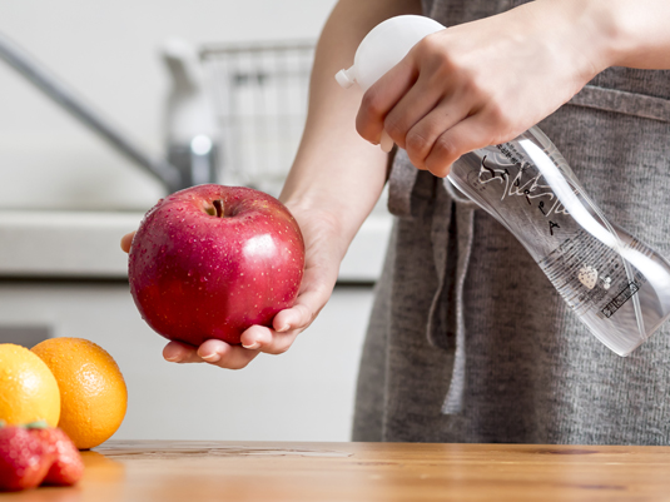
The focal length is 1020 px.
[request] Would the strawberry at (60, 456) go between two walls 1 centimeter apart? Yes or no?
[reply] No.
[request] Whats the length of the orange at (85, 388)
[reply] 6.5 centimeters.
[request] How far from the strawberry at (60, 456) is the orange at (85, 388)?
[reply] 8.5 centimeters.
[request] Could you estimate how far the strawberry at (60, 456) is from the camera?
[reply] 51.9 centimeters.
